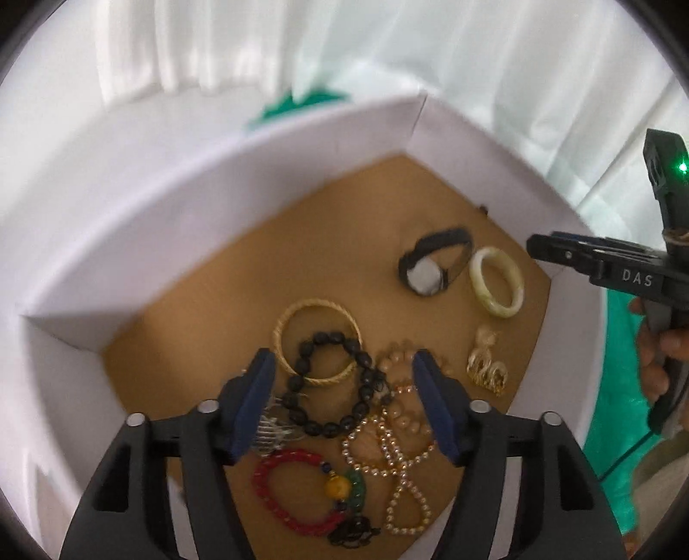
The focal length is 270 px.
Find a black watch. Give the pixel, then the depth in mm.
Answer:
(435, 265), 241 mm

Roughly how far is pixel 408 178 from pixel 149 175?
1.151 feet

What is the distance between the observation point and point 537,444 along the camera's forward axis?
0.053 meters

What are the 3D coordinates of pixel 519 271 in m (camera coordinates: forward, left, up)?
(0.271, -0.215, 0.015)

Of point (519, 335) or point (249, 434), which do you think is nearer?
point (249, 434)

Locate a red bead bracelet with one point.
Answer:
[297, 496]

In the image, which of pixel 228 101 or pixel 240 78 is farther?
pixel 240 78

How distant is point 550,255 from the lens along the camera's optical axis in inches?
5.28

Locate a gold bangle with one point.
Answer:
(277, 336)

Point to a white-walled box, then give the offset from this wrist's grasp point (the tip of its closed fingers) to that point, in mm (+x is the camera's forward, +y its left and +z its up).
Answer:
[181,207], offset (19, 108, 86)

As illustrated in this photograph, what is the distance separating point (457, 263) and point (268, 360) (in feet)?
0.712

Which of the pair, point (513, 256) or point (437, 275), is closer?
point (437, 275)

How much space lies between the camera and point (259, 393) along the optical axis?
3.42 inches

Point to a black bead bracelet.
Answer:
(334, 381)

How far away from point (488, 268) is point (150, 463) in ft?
1.026

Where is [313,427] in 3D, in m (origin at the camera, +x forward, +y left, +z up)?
(0.161, 0.020, -0.098)

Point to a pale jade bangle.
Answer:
[498,282]

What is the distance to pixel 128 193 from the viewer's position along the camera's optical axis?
0.249 m

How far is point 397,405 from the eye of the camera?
180 mm

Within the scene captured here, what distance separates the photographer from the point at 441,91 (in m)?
0.343

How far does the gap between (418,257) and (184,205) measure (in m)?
0.178

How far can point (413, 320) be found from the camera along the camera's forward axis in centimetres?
21.7

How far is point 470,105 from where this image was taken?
1.174 ft
